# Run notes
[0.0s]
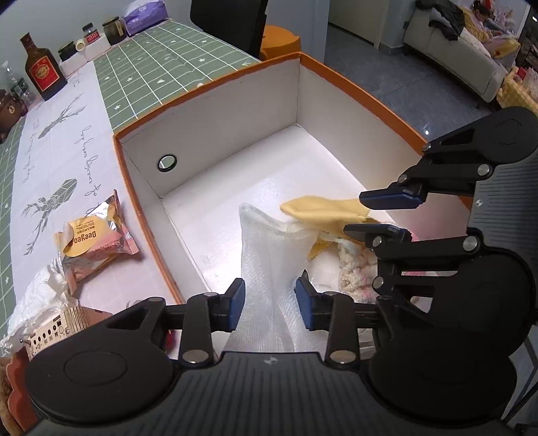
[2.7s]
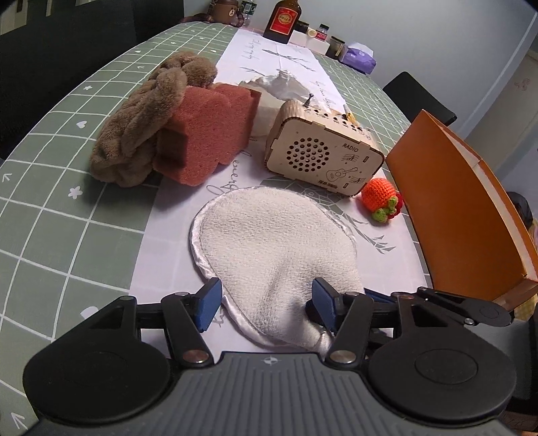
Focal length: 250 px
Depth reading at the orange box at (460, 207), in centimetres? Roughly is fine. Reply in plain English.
About 23 cm.
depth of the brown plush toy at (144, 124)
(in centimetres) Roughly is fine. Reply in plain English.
14 cm.
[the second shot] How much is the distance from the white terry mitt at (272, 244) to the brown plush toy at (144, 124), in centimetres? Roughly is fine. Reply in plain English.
Estimated: 13 cm.
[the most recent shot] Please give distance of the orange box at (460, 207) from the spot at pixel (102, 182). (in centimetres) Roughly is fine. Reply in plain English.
They're about 38 cm apart.
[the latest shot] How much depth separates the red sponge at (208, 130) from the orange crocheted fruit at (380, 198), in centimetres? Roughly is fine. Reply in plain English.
9 cm farther.
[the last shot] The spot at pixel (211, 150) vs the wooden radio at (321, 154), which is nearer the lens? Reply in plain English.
Pretty sure it's the spot at pixel (211, 150).
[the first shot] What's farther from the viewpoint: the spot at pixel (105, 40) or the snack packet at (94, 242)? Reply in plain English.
My answer is the spot at pixel (105, 40).
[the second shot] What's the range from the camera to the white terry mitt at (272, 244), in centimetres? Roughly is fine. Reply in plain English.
Depth: 19 cm.
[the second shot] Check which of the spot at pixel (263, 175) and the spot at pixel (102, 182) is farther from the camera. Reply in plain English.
That's the spot at pixel (263, 175).
